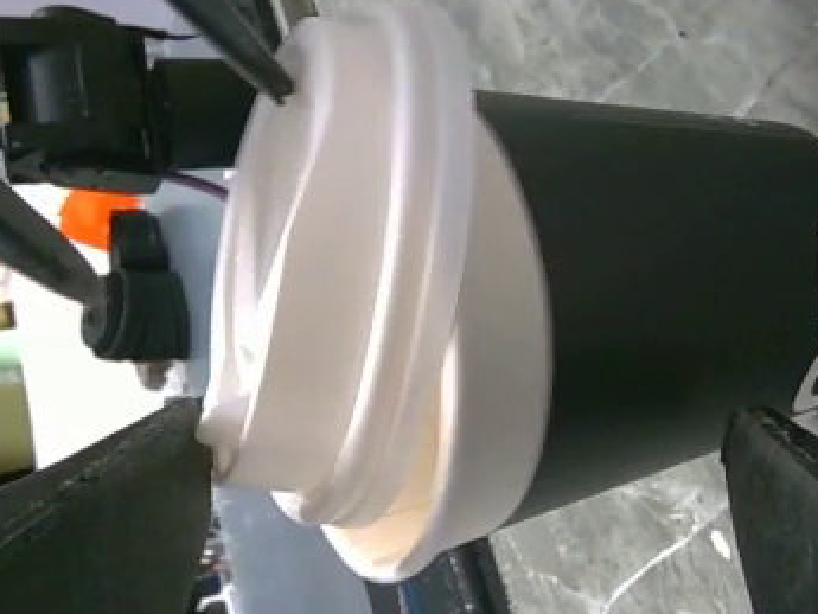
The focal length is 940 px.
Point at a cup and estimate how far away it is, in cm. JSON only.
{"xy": [499, 309], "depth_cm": 12.5}
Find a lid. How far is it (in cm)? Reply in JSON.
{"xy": [340, 257], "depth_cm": 12.3}
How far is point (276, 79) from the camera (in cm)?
15.3
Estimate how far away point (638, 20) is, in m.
0.25
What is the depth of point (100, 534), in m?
0.11
